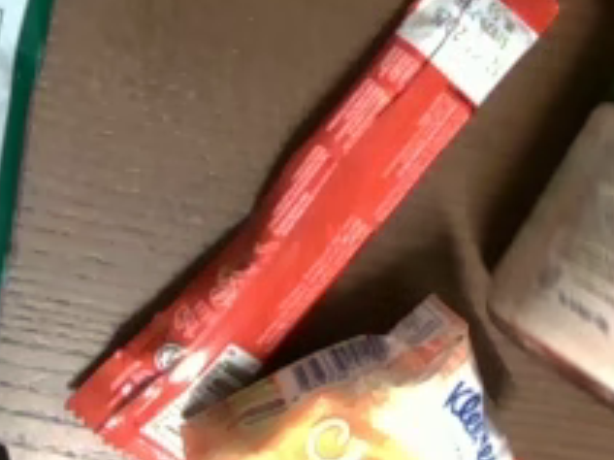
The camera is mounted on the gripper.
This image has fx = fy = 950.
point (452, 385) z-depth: 22 cm
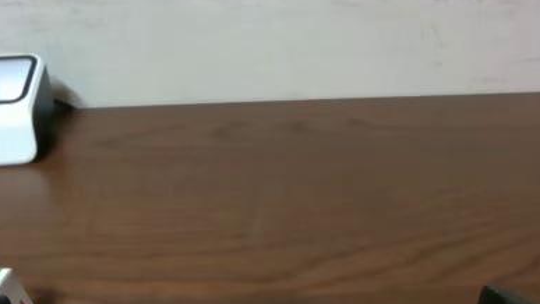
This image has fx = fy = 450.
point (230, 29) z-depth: 58 cm
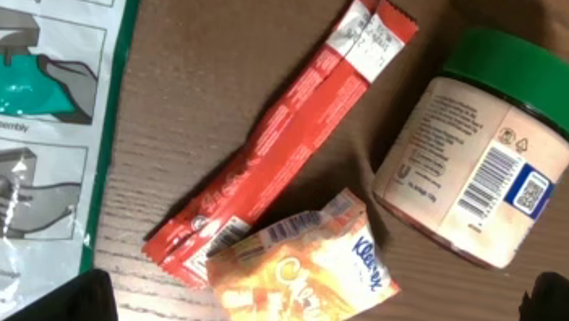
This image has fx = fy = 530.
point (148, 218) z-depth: 24 cm
